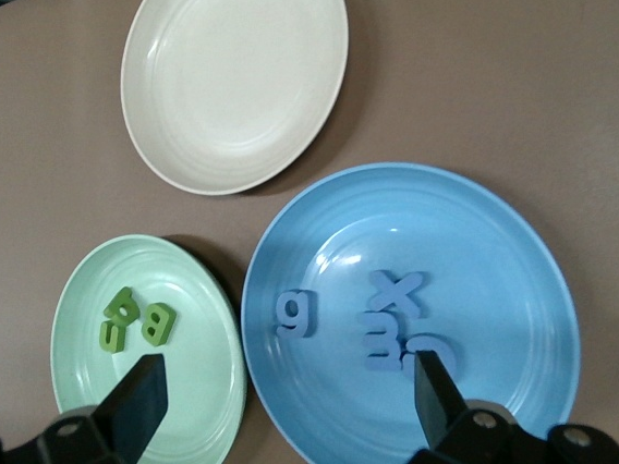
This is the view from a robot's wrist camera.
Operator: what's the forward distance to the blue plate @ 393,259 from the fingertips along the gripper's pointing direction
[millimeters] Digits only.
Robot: 102
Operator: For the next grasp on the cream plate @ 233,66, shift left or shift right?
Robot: left
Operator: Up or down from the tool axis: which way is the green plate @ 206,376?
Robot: down
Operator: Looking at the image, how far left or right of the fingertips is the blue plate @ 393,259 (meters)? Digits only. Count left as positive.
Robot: -0.058
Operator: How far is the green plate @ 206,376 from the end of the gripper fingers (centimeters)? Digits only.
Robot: 19.7
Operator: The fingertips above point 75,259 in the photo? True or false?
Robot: false
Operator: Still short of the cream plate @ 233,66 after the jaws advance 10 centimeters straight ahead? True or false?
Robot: true
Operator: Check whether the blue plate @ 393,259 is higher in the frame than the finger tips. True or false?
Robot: true
